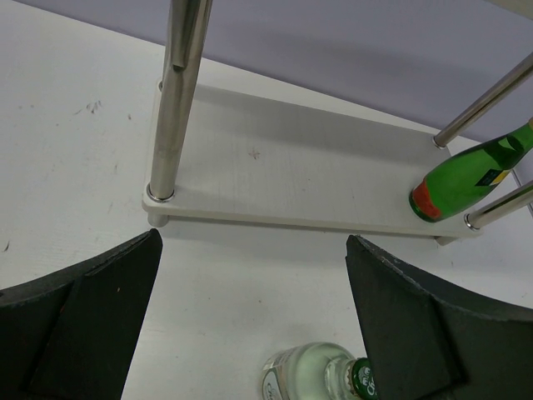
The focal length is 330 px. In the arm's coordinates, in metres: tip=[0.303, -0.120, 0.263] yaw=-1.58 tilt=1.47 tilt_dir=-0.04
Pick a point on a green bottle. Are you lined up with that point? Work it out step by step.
Green bottle: pixel (469, 175)
Where the gripper would land if lowered vertically: (177, 338)
Offset right in the image ≈ 0.298 m
Offset up in the image ≈ 0.181 m
Image right, in the arm's axes = (cos(yaw), sin(yaw)) = (cos(-1.58), sin(-1.58)) = (-0.009, -1.000)
Image up, in the arm's axes = (-sin(yaw), cos(yaw)) = (1.000, -0.009)
Move = offset right × image right + offset up × image up = 0.298 × (-0.009, -1.000) + 0.181 × (1.000, -0.009) = (0.178, -0.300) m
Target = tip + move = (0.303, -0.120) + (0.178, -0.300) = (0.481, -0.420) m
Length of the move = √(0.178² + (-0.300)²) = 0.349 m
Lined up (within 0.02 m)? 0.349 ≥ 0.02, so no
